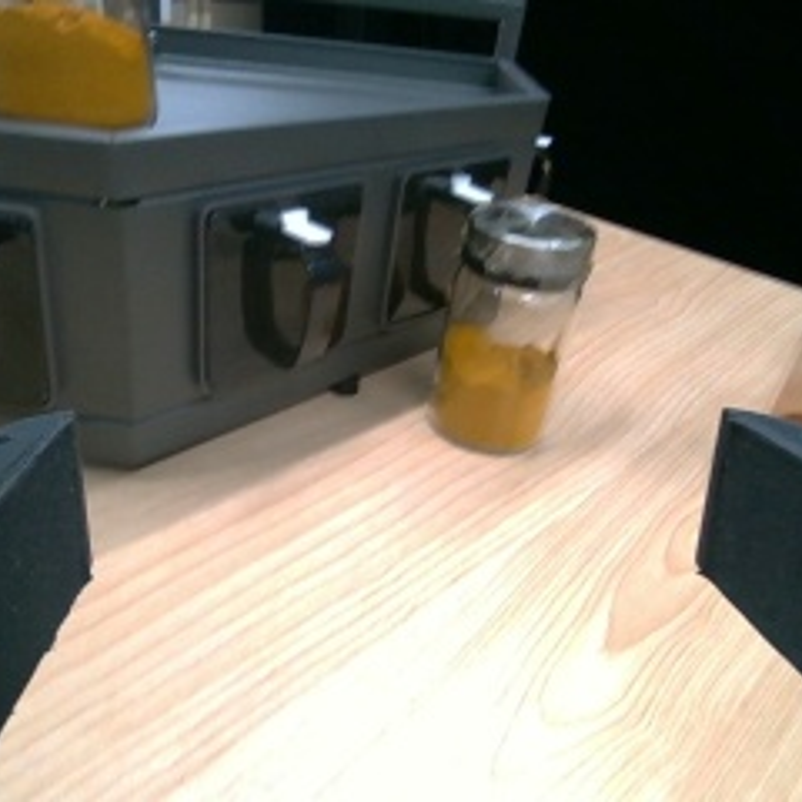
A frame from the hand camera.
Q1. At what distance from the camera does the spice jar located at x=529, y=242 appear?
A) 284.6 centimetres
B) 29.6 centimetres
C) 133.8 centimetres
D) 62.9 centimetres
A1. B)

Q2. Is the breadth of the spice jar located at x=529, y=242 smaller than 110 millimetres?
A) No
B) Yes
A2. B)

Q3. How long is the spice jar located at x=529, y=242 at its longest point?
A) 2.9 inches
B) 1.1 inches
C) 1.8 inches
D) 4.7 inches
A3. D)

